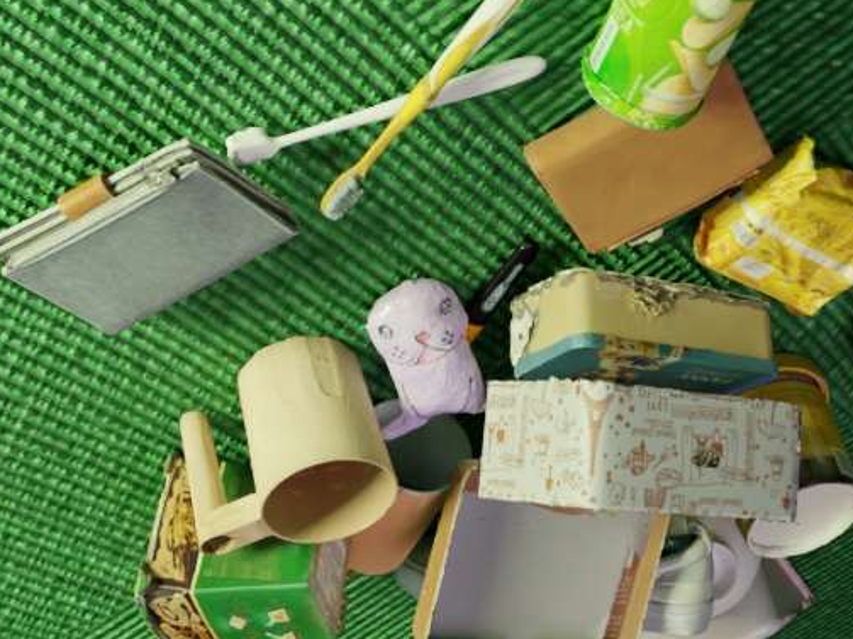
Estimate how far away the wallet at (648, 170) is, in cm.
93.6
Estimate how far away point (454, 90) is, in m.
0.843
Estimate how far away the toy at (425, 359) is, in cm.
98.4
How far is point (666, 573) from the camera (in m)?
1.107
